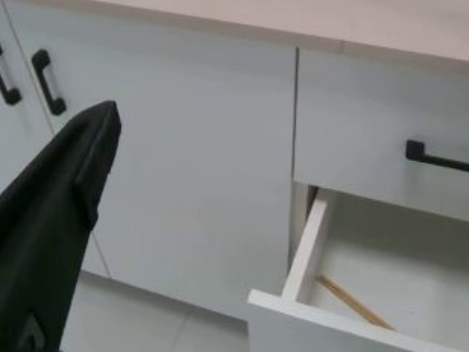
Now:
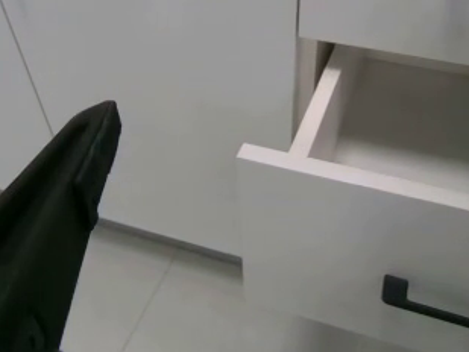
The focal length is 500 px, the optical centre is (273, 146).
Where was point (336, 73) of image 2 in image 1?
[323, 205]
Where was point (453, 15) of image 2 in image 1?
[410, 180]
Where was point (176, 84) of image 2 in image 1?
[195, 200]
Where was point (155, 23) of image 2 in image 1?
[179, 160]
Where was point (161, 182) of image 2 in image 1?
[178, 264]
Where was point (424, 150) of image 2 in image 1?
[394, 249]
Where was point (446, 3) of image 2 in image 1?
[405, 172]
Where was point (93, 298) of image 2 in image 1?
[118, 351]
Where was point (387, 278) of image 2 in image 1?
out of view
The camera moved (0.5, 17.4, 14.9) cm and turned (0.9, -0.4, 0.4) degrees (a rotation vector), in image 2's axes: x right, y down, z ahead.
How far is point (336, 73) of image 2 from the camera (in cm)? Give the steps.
Match in image 1: (323, 205)
Lens distortion: small
Without the rotation = (323, 205) rotated by (-0.9, 0.4, -0.4) degrees = (327, 213)
Parallax in y = 213 - 73 = 140 px
Pixels from centre = 213 - 146 = 67 px
Depth = (focal length * move down - pixels from centre * move ahead) / parallax = (500 * 17.4 - 67 * 14.9) / 140 = (8700 - 998.3) / 140 = 7701.7 / 140 = 55.0 cm
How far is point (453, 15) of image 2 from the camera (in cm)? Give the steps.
Match in image 1: (410, 180)
Lens distortion: small
Without the rotation = (410, 180) rotated by (-0.9, 0.4, -0.4) degrees = (414, 187)
Parallax in y = 187 - 15 = 172 px
Pixels from centre = 187 - 146 = 41 px
Depth = (focal length * move down - pixels from centre * move ahead) / parallax = (500 * 17.4 - 41 * 14.9) / 172 = (8700 - 610.9) / 172 = 8089.1 / 172 = 47.0 cm
